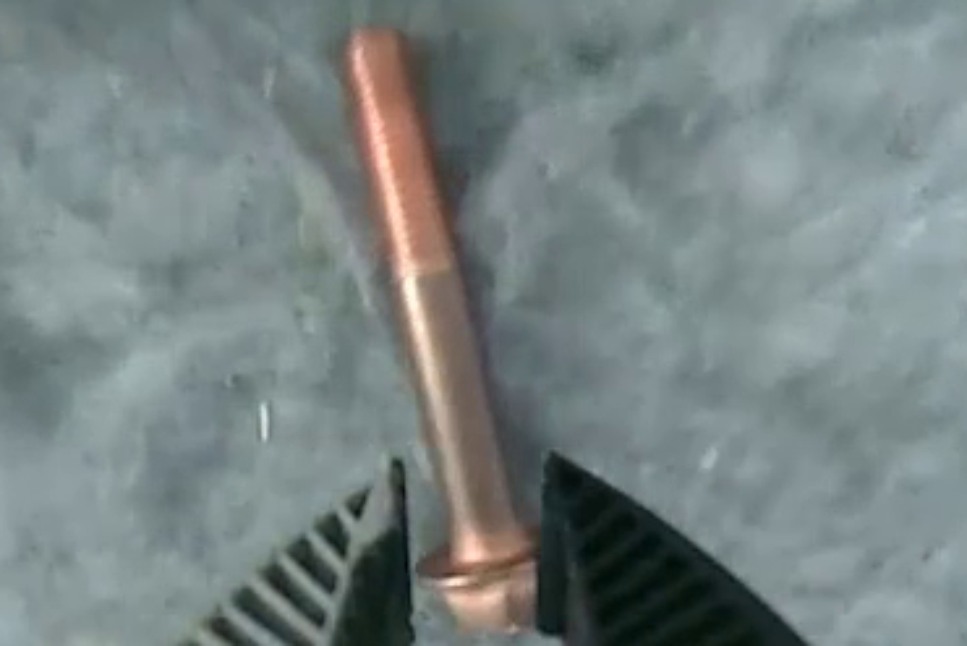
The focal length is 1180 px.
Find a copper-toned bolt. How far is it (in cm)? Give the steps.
Location: (484, 566)
Edge pixels: (398, 34), (487, 632)
Span in the image = √((487 − 398)² + (632 − 34)²) = 605 px
Actual span ≈ 7.4 cm
Depth = focal length × actual span / span in the image = 1180 × 7.4 / 605 = 14.4 cm
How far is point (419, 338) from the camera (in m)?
0.147
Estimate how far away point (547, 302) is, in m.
0.150
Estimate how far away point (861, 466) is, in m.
0.155
